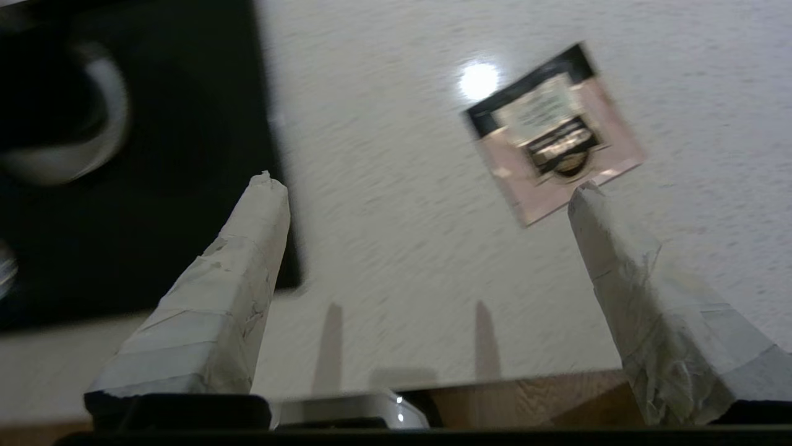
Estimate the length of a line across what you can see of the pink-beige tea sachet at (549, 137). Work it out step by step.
Actual size: about 9.4 cm
Edges: (490, 172), (613, 100)
Apparent size = sqrt((613 - 490)^2 + (172 - 100)^2) = 143 px
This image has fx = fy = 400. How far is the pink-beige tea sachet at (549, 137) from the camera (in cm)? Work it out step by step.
Distance from the camera = focal length * actual size / apparent size = 400 * 9.4 / 143 = 26.3 cm
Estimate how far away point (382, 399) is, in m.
0.284
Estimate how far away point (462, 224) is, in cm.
27.6
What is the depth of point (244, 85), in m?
0.286
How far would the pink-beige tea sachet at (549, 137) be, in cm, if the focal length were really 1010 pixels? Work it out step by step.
Distance from the camera = focal length * actual size / apparent size = 1010 * 9.4 / 143 = 66.4 cm
